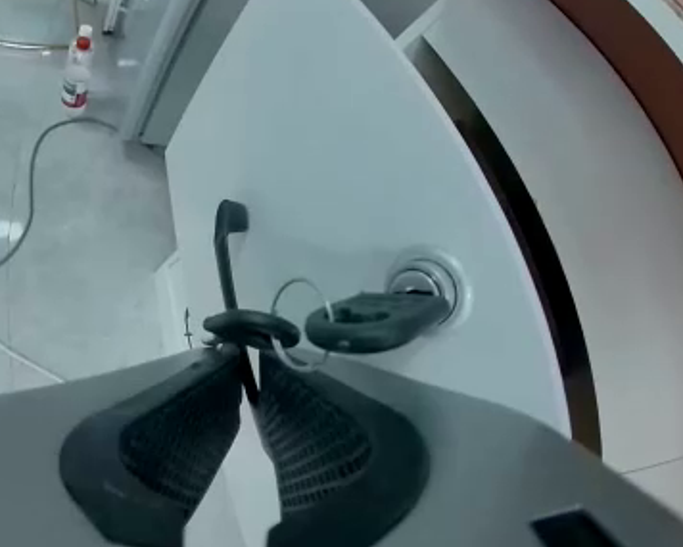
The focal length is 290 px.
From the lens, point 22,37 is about 315 millimetres away.
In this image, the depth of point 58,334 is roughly 385 millimetres.
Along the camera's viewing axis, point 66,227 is 423 millimetres out.
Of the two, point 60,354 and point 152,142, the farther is point 152,142.
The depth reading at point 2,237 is 316 millimetres.
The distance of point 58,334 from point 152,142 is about 523 millimetres.
